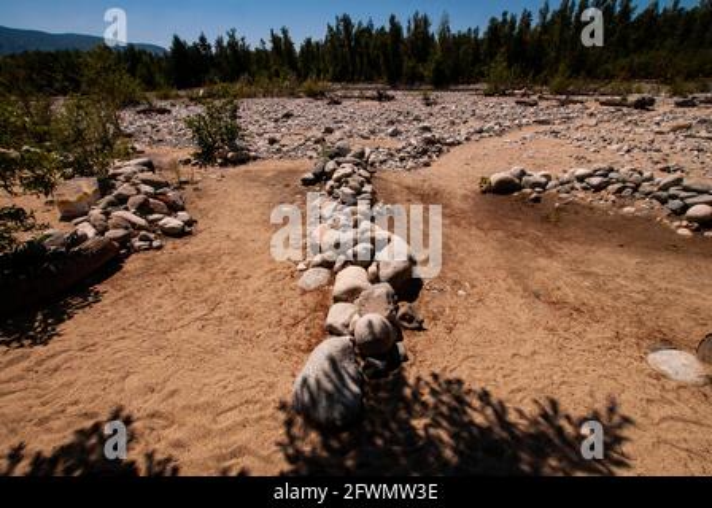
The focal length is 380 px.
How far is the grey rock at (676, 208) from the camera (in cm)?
669.1
